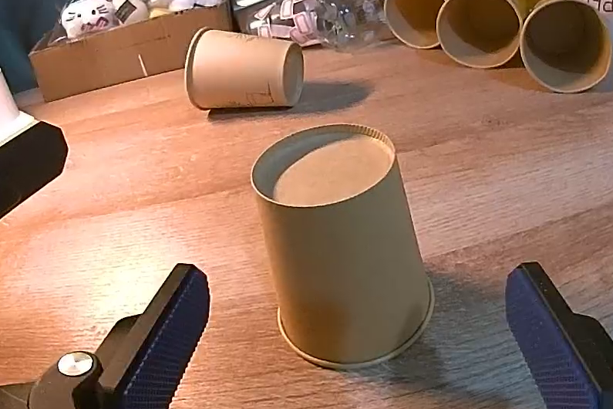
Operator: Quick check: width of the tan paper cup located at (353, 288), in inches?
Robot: I'd estimate 2.1 inches.
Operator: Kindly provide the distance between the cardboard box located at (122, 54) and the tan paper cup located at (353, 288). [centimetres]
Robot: The distance is about 44.9 centimetres.
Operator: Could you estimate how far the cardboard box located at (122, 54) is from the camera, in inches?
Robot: Maybe 19.2 inches.
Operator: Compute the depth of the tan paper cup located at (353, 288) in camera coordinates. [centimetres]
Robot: Roughly 15.7 centimetres.
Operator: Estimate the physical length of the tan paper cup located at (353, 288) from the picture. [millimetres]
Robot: I make the tan paper cup located at (353, 288) about 95 millimetres.
